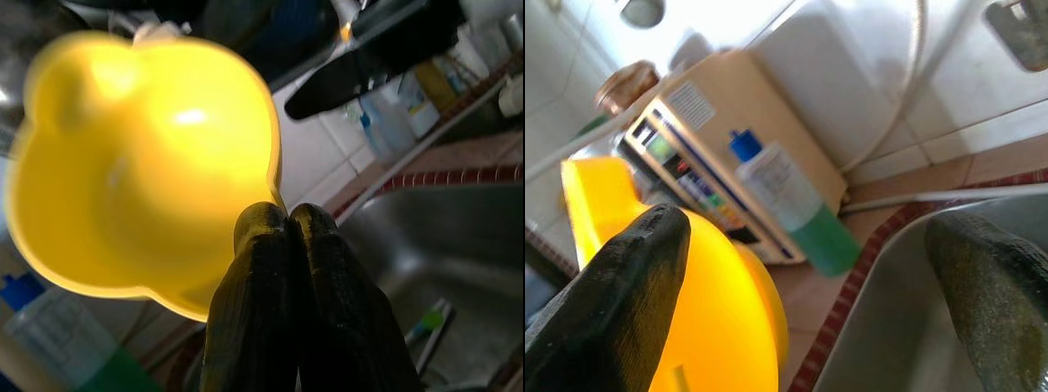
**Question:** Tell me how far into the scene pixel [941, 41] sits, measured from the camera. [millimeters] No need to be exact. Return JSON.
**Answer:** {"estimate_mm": 385}

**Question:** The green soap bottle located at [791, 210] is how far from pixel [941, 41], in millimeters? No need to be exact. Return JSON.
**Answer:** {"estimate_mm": 239}

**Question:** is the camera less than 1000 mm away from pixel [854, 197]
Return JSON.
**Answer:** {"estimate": true}

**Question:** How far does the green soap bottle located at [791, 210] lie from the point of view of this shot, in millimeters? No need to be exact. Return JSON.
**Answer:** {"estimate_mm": 398}

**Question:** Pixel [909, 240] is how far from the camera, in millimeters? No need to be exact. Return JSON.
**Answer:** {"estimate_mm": 440}

